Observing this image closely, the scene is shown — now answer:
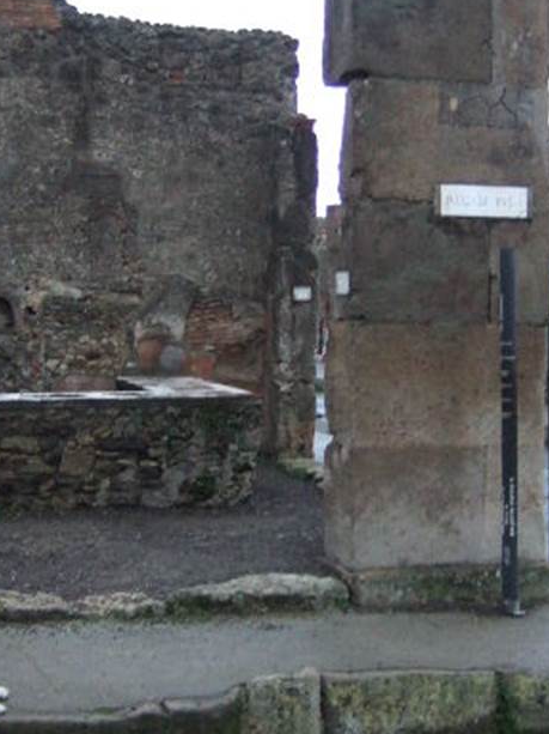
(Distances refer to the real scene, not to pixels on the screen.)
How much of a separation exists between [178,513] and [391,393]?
306 centimetres

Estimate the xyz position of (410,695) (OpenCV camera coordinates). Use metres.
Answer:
(0.47, 1.13, 4.42)

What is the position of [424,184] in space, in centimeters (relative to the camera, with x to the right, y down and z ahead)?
(66, -80, 558)

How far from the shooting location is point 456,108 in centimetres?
561

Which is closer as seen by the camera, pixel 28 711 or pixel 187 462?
pixel 28 711

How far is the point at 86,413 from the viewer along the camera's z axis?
8209 millimetres

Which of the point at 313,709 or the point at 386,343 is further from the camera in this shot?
the point at 386,343

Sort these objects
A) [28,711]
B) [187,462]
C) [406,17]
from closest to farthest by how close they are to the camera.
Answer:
1. [28,711]
2. [406,17]
3. [187,462]

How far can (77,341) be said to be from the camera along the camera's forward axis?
37.0 feet

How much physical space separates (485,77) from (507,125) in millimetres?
239

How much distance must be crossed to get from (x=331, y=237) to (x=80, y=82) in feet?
20.5

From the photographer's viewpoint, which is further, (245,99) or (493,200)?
(245,99)

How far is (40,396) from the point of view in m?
8.25

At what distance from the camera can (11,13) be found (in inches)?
440

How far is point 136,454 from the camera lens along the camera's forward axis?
27.5 ft

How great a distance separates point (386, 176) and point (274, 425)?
6.04m

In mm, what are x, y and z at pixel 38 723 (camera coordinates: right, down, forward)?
(-740, 1117, 3974)

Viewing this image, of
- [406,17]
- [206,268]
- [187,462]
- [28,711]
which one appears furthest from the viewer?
[206,268]

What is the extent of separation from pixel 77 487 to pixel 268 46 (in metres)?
5.45

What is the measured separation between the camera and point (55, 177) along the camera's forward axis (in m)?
11.2

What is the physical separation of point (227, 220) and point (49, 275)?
5.71ft

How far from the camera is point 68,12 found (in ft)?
37.2

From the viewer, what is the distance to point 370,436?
5507mm
